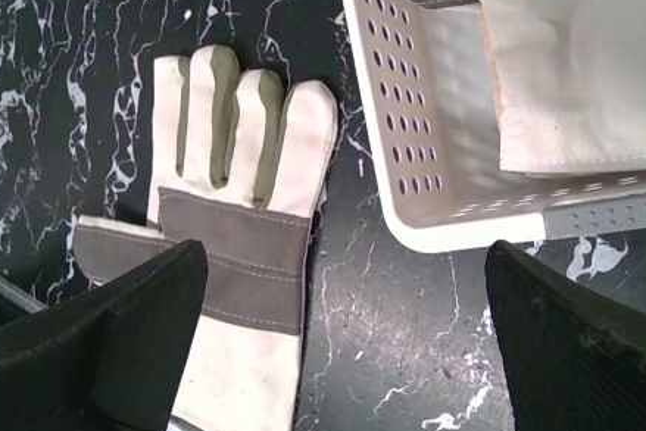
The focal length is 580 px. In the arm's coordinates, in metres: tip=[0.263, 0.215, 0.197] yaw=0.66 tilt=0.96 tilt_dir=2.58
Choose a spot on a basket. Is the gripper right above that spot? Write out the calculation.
Basket: at (448, 199)
Going straight down, the gripper lands at: (453, 227)
Offset right in the image ≈ -0.023 m
Offset up in the image ≈ 0.010 m
Image right, in the arm's axes = (cos(yaw), sin(yaw)) = (cos(0.66), sin(0.66)) = (0.790, 0.613)
Image up, in the arm's axes = (-sin(yaw), cos(yaw)) = (-0.613, 0.790)
Move = offset right × image right + offset up × image up = -0.023 × (0.790, 0.613) + 0.010 × (-0.613, 0.790) = (-0.024, -0.006) m
Target = tip + move = (0.263, 0.215) + (-0.024, -0.006) = (0.239, 0.209) m
Length of the move = √((-0.024)² + (-0.006)²) = 0.025 m
Lined up (within 0.02 m)? 0.025 ≥ 0.02, so no
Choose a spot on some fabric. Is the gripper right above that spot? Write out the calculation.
Fabric: at (242, 149)
Going straight down, the gripper lands at: (453, 227)
Offset right in the image ≈ -0.160 m
Offset up in the image ≈ 0.039 m
Image right, in the arm's axes = (cos(yaw), sin(yaw)) = (cos(0.66), sin(0.66)) = (0.790, 0.613)
Image up, in the arm's axes = (-sin(yaw), cos(yaw)) = (-0.613, 0.790)
Move = offset right × image right + offset up × image up = -0.160 × (0.790, 0.613) + 0.039 × (-0.613, 0.790) = (-0.150, -0.067) m
Target = tip + move = (0.263, 0.215) + (-0.150, -0.067) = (0.113, 0.148) m
Length of the move = √((-0.150)² + (-0.067)²) = 0.164 m
Lined up (within 0.02 m)? 0.164 ≥ 0.02, so no
